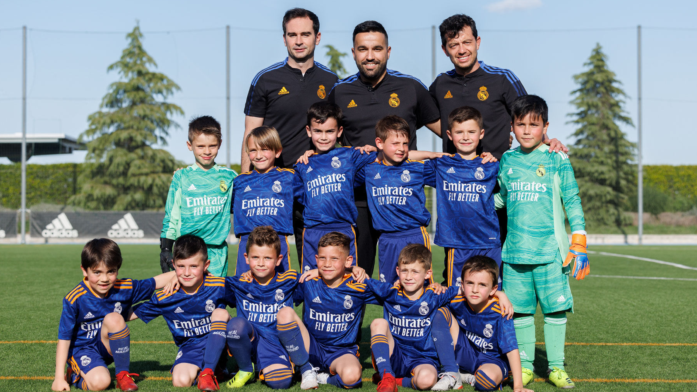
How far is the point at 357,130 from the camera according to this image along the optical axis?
416cm

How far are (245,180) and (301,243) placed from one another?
66 centimetres

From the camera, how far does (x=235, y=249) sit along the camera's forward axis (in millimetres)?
15447

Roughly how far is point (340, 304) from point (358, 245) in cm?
62

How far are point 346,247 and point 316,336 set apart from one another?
2.04ft

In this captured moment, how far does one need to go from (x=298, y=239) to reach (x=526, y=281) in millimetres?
1673

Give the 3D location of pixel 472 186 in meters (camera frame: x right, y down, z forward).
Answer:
(0.80, -0.06, 3.65)

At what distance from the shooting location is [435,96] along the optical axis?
4.31 m

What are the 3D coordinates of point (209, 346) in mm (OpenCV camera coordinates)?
(-841, 908, 3396)

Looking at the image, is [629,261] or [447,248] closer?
[447,248]

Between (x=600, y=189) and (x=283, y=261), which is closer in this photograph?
(x=283, y=261)

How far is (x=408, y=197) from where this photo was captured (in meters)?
3.74

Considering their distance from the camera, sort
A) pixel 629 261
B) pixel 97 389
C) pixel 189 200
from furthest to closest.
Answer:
pixel 629 261 → pixel 189 200 → pixel 97 389

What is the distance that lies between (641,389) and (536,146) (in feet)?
5.18

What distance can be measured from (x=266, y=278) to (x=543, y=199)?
1830mm

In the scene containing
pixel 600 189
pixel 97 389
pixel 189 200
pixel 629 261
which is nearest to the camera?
pixel 97 389

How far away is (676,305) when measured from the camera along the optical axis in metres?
6.51

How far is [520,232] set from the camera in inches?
141

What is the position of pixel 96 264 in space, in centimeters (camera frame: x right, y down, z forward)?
(-151, 41, 338)

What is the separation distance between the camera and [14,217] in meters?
18.2

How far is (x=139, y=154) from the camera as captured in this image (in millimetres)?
22833

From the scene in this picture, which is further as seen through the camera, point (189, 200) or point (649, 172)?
point (649, 172)

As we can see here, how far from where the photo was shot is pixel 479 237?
143 inches
